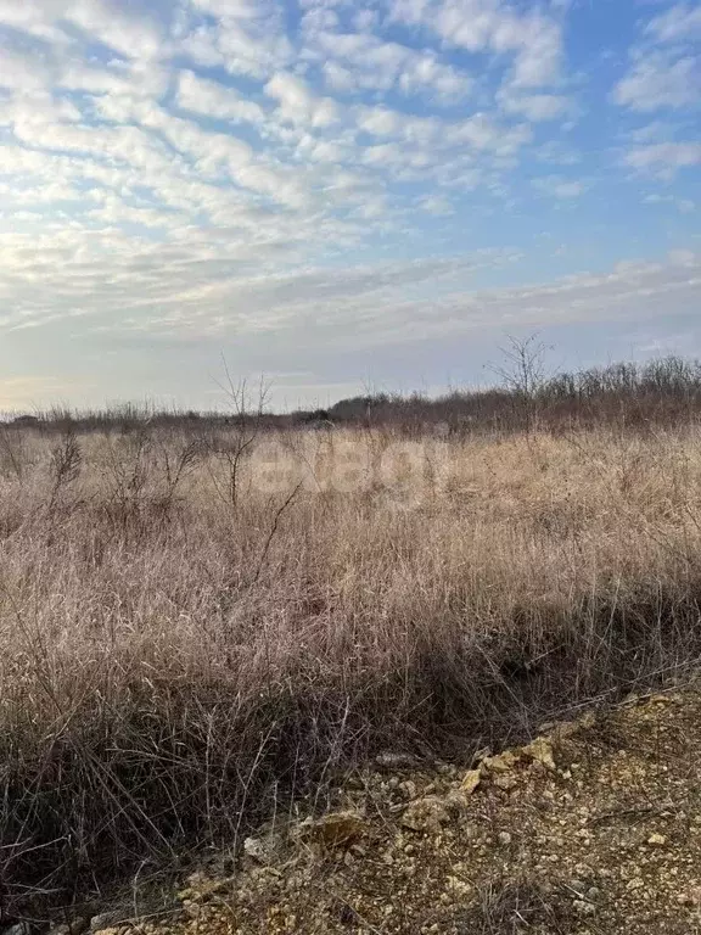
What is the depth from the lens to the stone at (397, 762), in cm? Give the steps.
Opposite edges: (374, 761), (416, 761)
Actual size parallel to the image plane ≈ 16.3 cm
Apparent size = 416 - 374 = 42 px
Focal length ≈ 660 px
Depth = focal length × actual size / apparent size = 660 × 16.3 / 42 = 256.1 cm
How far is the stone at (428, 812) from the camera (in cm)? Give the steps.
Opposite edges: (401, 819), (450, 819)
Actual size parallel to the image plane ≈ 16.3 cm
Apparent size = 450 - 401 = 49 px
Depth = focal length × actual size / apparent size = 660 × 16.3 / 49 = 219.6 cm
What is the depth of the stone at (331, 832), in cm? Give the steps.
Opposite edges: (298, 838), (365, 825)
Actual size parallel to the image plane ≈ 21.7 cm
Apparent size = √((365 - 298)² + (838 - 825)²) = 68 px
Depth = focal length × actual size / apparent size = 660 × 21.7 / 68 = 210.6 cm
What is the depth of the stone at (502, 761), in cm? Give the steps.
Opposite edges: (485, 768), (519, 757)
Actual size parallel to the image plane ≈ 13.4 cm
Apparent size = √((519 - 485)² + (768 - 757)²) = 36 px
Depth = focal length × actual size / apparent size = 660 × 13.4 / 36 = 245.7 cm
